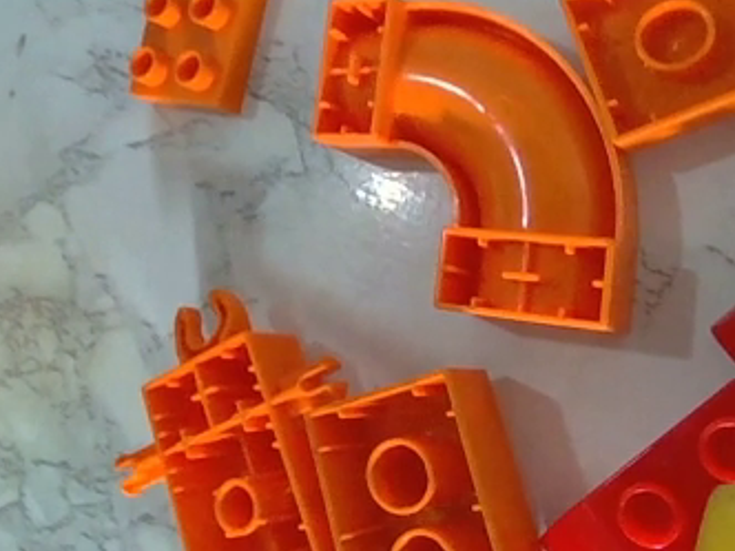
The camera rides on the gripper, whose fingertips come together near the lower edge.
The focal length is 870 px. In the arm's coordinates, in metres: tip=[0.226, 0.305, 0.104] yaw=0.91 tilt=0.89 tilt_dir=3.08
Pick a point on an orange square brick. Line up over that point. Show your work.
Orange square brick: at (682, 29)
Going straight down, the gripper lands at: (508, 490)
Offset right in the picture ≈ 0.035 m
Offset up in the picture ≈ 0.079 m
Picture right, in the arm's axes = (cos(yaw), sin(yaw)) = (cos(0.91), sin(0.91)) = (0.614, 0.790)
Picture up, in the arm's axes = (-sin(yaw), cos(yaw)) = (-0.790, 0.614)
Move = offset right · picture right + offset up · picture up = 0.035 · (0.614, 0.790) + 0.079 · (-0.790, 0.614) = (-0.041, 0.076) m
New position = tip + move = (0.226, 0.305) + (-0.041, 0.076) = (0.185, 0.381) m
Length of the move = √((-0.041)² + 0.076²) = 0.086 m
Lined up to begin with (within 0.02 m)? 0.086 ≥ 0.02, so no
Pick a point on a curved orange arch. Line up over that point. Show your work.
Curved orange arch: at (523, 153)
Going straight down, the gripper lands at: (508, 490)
Offset right in the picture ≈ 0.005 m
Offset up in the picture ≈ 0.060 m
Picture right, in the arm's axes = (cos(yaw), sin(yaw)) = (cos(0.91), sin(0.91)) = (0.614, 0.790)
Picture up, in the arm's axes = (-sin(yaw), cos(yaw)) = (-0.790, 0.614)
Move = offset right · picture right + offset up · picture up = 0.005 · (0.614, 0.790) + 0.060 · (-0.790, 0.614) = (-0.044, 0.041) m
New position = tip + move = (0.226, 0.305) + (-0.044, 0.041) = (0.182, 0.346) m
Length of the move = √((-0.044)² + 0.041²) = 0.060 m
Lined up to begin with (within 0.02 m)? 0.060 ≥ 0.02, so no
